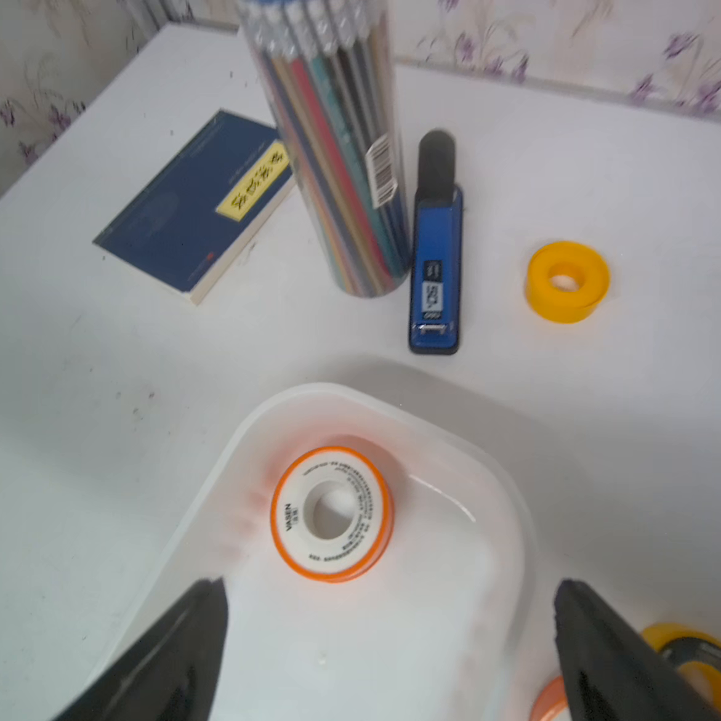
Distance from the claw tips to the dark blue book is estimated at 373 millimeters.
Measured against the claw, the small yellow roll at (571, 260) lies right.
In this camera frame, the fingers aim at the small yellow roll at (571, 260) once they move up.
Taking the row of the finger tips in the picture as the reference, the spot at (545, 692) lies below it.
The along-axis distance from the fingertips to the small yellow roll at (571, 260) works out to 242 millimeters.
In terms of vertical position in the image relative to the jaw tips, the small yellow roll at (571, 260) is further up.
